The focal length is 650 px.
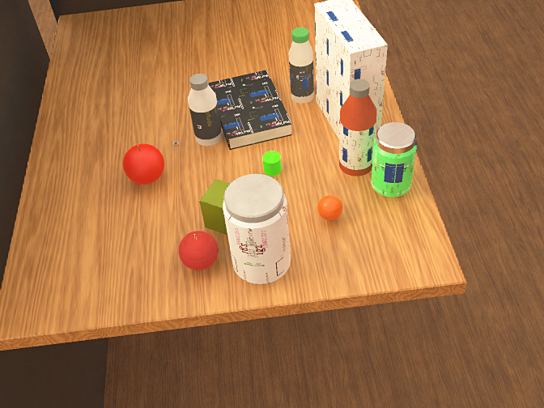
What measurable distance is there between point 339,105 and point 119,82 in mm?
486

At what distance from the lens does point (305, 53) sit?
115.7 centimetres

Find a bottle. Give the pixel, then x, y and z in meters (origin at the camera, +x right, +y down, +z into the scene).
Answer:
[357, 130], at (0.134, -0.115, 1.020)

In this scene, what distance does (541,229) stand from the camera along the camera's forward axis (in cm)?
203.5

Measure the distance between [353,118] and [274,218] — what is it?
0.243 m

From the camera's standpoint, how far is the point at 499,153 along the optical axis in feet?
7.454

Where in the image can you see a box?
[346, 57]

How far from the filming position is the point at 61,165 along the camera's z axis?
45.67 inches

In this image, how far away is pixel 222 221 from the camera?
1.003 metres

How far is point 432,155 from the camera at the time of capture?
7.506 feet

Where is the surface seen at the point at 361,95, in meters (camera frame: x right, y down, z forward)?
(0.135, -0.165, 0.986)

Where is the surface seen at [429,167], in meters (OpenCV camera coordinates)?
(0.542, -0.127, 2.249)

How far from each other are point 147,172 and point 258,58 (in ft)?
1.339

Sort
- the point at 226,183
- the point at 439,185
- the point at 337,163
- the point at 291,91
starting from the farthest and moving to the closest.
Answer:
the point at 439,185 → the point at 291,91 → the point at 337,163 → the point at 226,183

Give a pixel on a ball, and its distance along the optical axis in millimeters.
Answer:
[329,207], 1004 millimeters

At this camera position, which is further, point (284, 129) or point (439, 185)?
point (439, 185)

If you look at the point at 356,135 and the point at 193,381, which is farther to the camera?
the point at 193,381

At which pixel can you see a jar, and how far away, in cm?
(257, 228), 85.8 cm

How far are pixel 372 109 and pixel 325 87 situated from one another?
0.168 metres

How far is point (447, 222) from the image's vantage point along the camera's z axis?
2.078 m

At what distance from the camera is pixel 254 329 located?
1853 millimetres
